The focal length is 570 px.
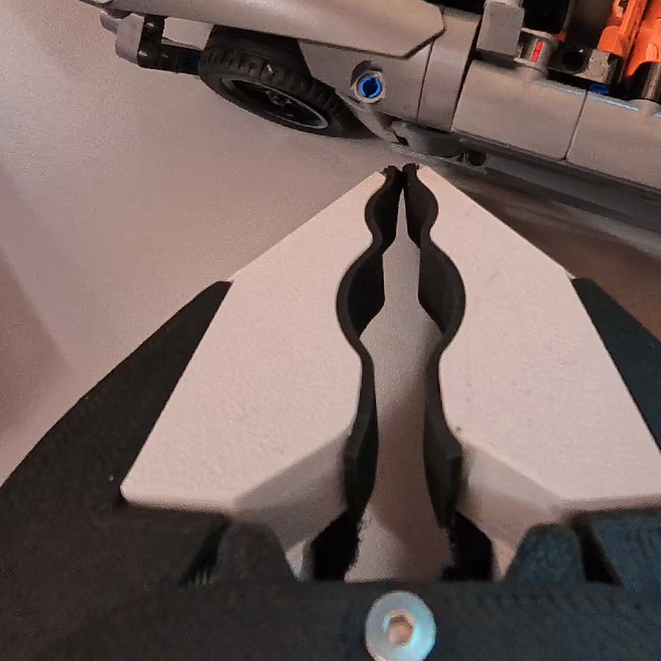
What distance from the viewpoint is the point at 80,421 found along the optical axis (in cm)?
8.0

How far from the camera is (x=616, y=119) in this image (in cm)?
10.0

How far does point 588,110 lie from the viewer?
10.1cm

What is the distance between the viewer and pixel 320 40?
0.368ft

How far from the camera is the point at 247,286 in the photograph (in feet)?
0.317

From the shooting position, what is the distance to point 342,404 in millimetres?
77

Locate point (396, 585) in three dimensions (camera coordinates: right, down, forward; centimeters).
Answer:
(0.7, 2.2, 5.7)

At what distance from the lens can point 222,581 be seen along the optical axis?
0.205ft

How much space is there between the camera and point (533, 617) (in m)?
0.053

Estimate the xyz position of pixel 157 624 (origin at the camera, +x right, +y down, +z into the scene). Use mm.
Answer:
(-14, 24, 57)

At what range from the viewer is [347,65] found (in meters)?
0.117
